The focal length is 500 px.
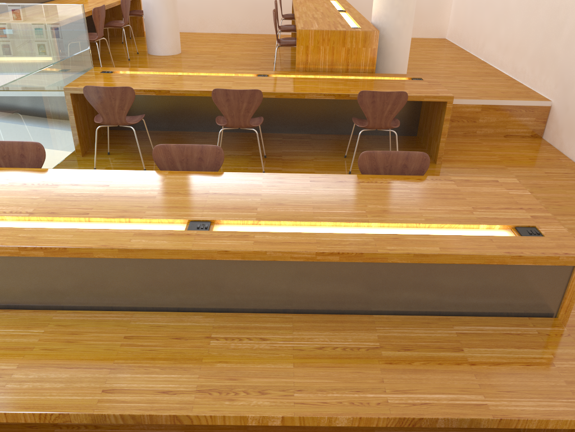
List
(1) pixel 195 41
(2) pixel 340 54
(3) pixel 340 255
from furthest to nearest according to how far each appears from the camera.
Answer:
(1) pixel 195 41, (2) pixel 340 54, (3) pixel 340 255

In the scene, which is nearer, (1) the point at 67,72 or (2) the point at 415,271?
(2) the point at 415,271

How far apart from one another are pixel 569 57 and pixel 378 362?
13.4 feet

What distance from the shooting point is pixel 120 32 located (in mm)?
7531

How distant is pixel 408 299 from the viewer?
2.10 m

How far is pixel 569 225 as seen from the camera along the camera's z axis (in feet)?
11.3

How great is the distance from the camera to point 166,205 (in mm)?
2279

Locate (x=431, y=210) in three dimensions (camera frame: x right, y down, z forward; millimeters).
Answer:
(664, -27, 2297)

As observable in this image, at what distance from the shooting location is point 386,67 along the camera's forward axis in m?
5.15

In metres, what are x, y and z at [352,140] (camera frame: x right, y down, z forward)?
(0.63, -0.74, 4.85)

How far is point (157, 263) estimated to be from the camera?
6.57 feet

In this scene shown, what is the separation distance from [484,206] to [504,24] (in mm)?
4602

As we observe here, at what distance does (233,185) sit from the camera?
247cm

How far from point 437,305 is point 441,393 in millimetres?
445

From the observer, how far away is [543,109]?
4916 mm

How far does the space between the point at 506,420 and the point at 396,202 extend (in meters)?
1.04

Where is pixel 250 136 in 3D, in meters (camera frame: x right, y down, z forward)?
(-0.37, -0.78, 4.89)

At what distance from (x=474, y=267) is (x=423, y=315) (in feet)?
0.98

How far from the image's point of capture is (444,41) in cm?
780

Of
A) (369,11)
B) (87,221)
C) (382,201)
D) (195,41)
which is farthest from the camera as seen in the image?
(369,11)

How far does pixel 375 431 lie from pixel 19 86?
10.7ft

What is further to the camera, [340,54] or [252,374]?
[340,54]

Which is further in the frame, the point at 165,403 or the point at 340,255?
the point at 340,255
